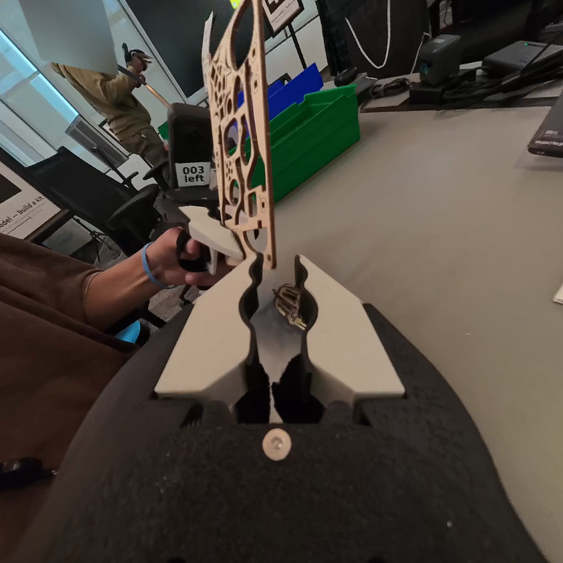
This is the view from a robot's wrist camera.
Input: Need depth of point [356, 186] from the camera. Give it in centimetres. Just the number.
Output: 42.8
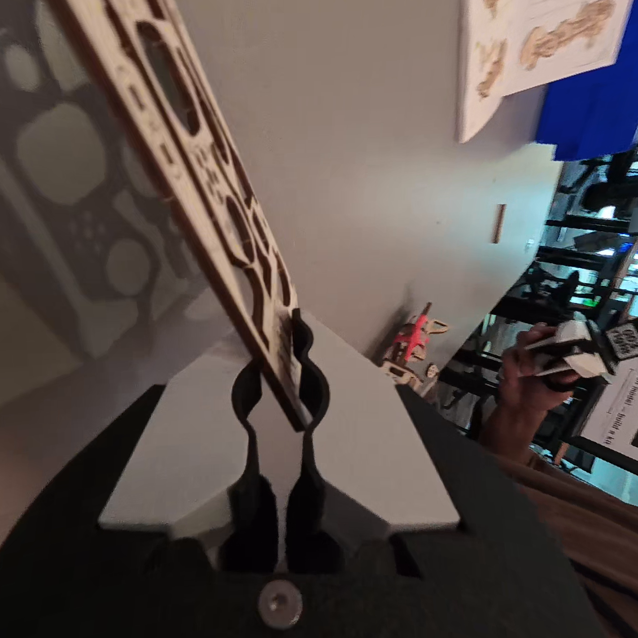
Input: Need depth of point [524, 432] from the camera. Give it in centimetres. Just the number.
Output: 59.3
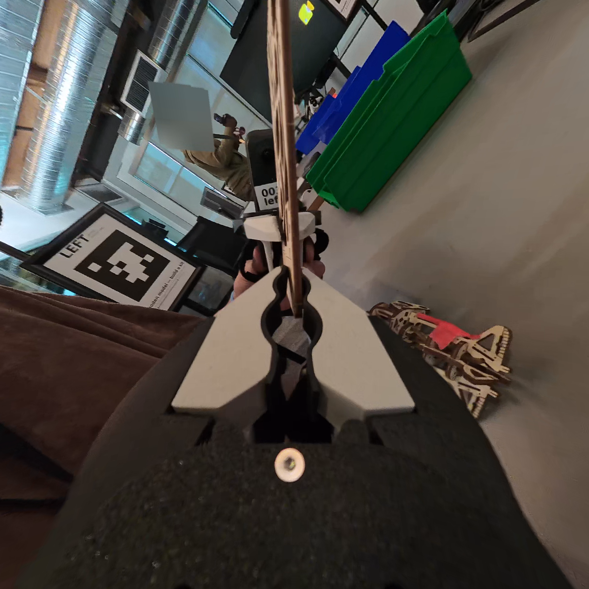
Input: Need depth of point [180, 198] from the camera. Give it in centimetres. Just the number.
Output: 499.2
